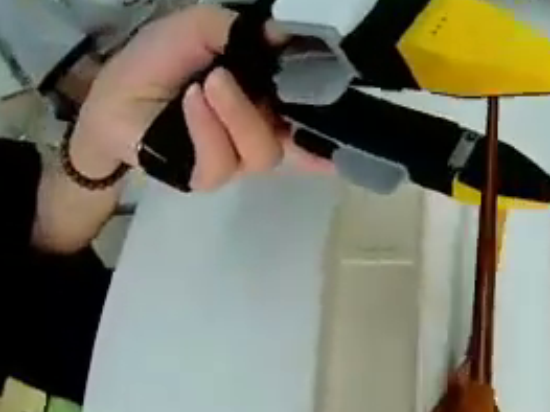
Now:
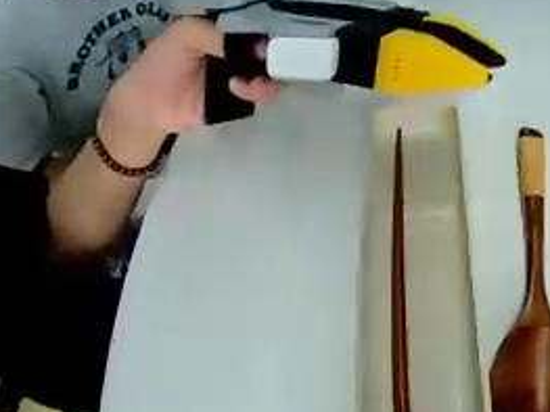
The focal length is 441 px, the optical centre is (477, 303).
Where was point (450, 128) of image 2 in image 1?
hidden
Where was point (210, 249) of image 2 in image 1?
[190, 267]
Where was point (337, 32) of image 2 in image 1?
moved
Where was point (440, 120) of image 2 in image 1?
hidden
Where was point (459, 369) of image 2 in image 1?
out of view
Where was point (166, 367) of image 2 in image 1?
[144, 373]
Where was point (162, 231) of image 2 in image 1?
[147, 238]
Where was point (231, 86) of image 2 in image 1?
moved
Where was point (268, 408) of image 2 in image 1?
out of view
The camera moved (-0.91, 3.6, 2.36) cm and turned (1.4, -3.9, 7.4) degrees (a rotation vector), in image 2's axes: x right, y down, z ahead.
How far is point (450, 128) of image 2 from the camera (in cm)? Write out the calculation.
In image 1: hidden, so can't triangulate
Depth ≈ 25.0 cm
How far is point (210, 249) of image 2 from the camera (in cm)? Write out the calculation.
In image 1: (190, 267)
Lens distortion: too large to triangulate
Depth ≈ 21.8 cm
